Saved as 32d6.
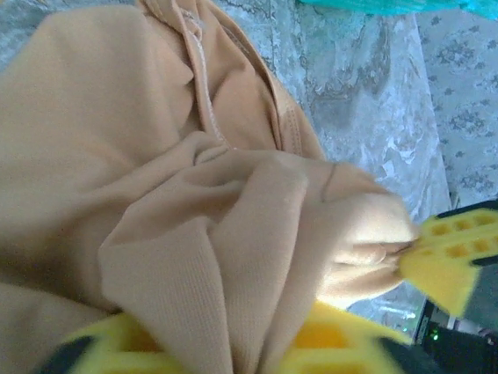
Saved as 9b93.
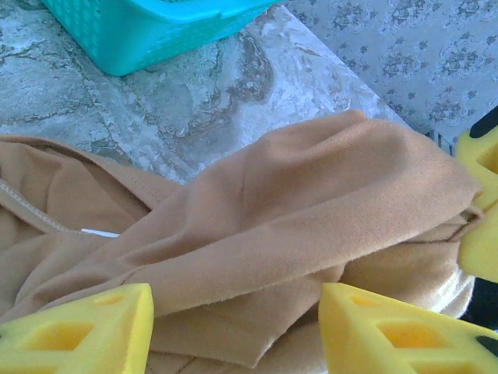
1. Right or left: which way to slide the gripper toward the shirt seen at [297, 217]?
right
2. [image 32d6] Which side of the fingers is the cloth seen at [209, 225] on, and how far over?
left 0.7 cm
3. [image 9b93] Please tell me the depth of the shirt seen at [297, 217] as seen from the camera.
9.4 cm
